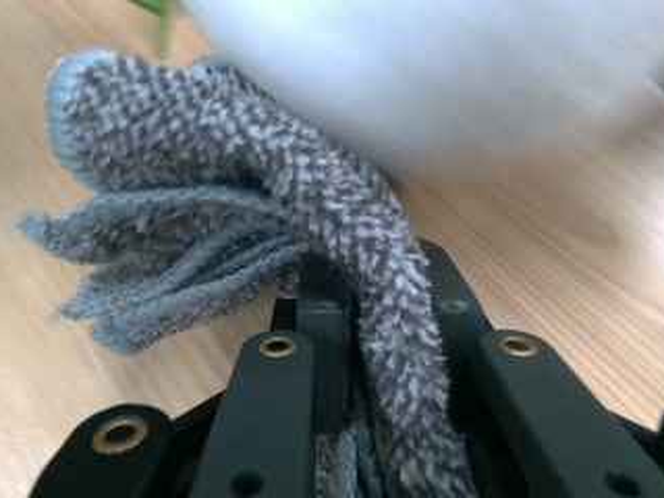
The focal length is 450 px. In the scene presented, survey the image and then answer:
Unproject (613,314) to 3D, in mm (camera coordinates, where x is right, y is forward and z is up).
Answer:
(97, 154, -23)

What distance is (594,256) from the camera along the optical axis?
0.164m

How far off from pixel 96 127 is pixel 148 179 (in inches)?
0.52

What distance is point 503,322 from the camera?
15.2 cm

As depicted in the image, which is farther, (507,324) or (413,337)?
(507,324)

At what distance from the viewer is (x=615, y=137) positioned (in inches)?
7.41

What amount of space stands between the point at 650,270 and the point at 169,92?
0.556ft

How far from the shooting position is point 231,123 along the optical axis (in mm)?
82

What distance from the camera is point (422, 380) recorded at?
0.233ft

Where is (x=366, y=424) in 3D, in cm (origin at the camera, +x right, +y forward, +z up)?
(0.6, 7.9, -3.1)

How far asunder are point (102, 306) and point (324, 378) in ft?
0.223

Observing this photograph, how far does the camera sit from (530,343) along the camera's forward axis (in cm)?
7.2

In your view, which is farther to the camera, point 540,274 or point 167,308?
point 540,274

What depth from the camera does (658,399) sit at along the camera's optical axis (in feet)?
0.467

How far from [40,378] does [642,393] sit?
191mm

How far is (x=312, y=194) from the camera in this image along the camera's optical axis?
0.259ft

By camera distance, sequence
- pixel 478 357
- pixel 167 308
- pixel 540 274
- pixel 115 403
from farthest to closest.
pixel 540 274
pixel 115 403
pixel 167 308
pixel 478 357
